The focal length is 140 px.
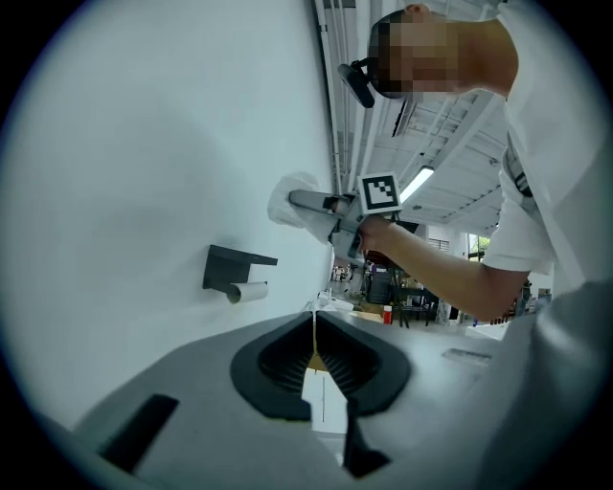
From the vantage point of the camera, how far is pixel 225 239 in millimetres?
318

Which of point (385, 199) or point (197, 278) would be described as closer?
point (385, 199)

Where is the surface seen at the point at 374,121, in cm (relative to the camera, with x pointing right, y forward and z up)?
(68.8, 116.2, 128.3)

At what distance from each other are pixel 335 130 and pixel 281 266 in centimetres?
158.4

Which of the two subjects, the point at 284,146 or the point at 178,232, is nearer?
the point at 178,232

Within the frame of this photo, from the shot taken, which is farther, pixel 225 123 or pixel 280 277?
pixel 280 277

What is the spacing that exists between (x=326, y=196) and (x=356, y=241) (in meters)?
0.096

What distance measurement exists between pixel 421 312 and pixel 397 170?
11.830 feet

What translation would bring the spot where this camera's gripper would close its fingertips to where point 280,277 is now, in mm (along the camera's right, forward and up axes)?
(-151, 589, -113)

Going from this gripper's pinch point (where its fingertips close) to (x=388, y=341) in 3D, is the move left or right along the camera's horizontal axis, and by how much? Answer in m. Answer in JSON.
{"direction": "right", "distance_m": 0.033}

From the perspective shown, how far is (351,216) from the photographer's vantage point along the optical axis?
0.223 m

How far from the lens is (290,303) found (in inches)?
36.83

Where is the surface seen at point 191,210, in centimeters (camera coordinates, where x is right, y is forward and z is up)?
(-21.5, 21.8, 6.1)

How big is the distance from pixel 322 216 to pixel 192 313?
12.96 inches

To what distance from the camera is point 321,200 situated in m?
0.242

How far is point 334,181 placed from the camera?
8.376 ft

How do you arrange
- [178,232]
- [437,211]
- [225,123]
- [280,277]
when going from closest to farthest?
[178,232], [225,123], [280,277], [437,211]

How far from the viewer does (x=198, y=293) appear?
250mm

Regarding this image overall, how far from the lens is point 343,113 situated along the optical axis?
4.057 feet

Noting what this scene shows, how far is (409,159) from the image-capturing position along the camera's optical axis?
6.271 ft

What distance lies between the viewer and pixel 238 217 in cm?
35.2

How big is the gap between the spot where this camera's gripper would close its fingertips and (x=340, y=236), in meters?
0.163

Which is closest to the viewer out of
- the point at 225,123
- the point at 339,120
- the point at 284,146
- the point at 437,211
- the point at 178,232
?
the point at 178,232

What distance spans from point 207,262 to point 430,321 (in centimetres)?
486.8

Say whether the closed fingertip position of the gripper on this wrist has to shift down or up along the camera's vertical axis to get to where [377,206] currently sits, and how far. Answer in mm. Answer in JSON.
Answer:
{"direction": "up", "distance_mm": 111}

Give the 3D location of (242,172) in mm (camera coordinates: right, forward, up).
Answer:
(-173, 337, 186)

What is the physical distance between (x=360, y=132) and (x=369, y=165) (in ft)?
3.720
